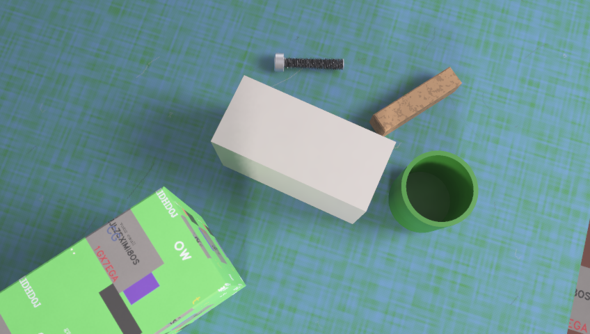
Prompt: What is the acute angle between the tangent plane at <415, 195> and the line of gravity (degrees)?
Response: 90°

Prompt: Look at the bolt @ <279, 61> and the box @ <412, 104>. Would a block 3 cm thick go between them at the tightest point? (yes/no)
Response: yes

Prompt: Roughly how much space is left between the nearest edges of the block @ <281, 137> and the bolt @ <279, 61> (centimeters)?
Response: 3 cm

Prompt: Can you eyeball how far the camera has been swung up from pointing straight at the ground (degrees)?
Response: 12°

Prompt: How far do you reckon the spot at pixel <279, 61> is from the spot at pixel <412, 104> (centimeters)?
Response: 9 cm

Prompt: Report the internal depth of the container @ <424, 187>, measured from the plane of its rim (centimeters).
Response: 4 cm

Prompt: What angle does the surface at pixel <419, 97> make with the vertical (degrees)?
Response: 90°

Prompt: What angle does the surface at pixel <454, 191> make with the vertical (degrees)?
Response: 1°

